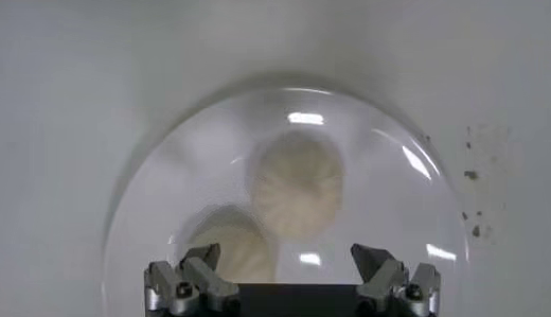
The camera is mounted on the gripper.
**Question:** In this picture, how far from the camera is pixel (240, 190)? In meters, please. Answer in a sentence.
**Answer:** Pixel (240, 190) has a depth from the camera of 0.310 meters.

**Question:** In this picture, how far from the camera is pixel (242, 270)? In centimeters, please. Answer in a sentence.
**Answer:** The z-distance from the camera to pixel (242, 270) is 26.4 centimeters.

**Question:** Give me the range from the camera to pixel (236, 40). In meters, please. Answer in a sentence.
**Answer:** From where the picture was taken, pixel (236, 40) is about 0.329 meters away.

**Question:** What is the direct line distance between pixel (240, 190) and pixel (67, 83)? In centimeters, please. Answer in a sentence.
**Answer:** Measured in 3D, the distance from pixel (240, 190) to pixel (67, 83) is 17.7 centimeters.

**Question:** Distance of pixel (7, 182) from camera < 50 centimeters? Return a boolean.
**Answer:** True

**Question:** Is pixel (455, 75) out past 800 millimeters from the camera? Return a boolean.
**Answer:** False

